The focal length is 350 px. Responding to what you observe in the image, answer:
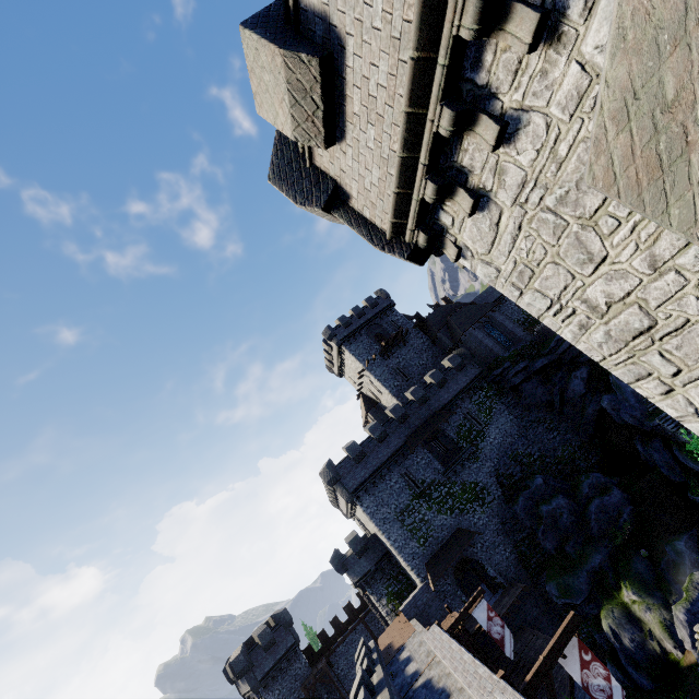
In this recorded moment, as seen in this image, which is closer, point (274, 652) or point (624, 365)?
point (624, 365)

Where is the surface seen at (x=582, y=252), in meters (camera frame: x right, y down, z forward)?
(2.93, -1.22, 4.39)

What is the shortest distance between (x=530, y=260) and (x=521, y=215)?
67 centimetres

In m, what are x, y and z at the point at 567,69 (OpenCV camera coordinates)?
(2.16, -2.78, 3.47)

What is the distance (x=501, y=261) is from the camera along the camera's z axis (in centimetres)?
543

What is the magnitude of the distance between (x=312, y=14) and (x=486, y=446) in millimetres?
36432

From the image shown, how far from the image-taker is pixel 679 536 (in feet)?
78.0

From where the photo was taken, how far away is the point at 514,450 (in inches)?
1364

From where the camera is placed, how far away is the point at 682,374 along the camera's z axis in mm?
4320

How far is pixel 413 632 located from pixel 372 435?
15.4m

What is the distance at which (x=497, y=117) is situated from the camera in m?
4.22

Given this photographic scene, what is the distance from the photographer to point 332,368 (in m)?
56.1

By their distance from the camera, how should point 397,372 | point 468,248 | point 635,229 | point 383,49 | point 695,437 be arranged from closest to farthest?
point 635,229 → point 383,49 → point 468,248 → point 695,437 → point 397,372

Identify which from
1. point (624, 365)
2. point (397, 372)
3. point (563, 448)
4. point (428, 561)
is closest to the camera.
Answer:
point (624, 365)

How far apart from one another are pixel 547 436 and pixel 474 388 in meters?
8.30

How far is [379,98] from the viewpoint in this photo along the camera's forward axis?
496 cm

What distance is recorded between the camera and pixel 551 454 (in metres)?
34.1

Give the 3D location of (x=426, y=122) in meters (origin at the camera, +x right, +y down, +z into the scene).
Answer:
(1.05, -3.09, 4.77)

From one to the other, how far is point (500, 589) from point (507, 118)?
36.2 meters

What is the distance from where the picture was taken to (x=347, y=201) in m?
7.02

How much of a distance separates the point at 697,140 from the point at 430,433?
36.6 meters

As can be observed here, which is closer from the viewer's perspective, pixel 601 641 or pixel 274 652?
pixel 601 641

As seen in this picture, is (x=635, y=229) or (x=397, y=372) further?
(x=397, y=372)
